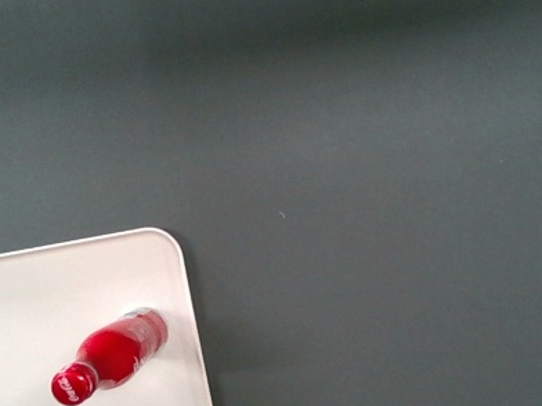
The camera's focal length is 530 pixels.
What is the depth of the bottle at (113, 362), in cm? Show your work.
Physical size ≈ 4.6 cm
Edge pixels: (88, 337), (129, 378)
Apparent size = √((129 − 88)² + (378 − 337)²) = 58 px
Distance from the camera = focal length × physical size ÷ apparent size = 530 × 4.6 ÷ 58 = 42.0 cm
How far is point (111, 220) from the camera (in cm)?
54.8
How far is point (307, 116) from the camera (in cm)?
53.7
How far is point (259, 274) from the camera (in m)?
0.552
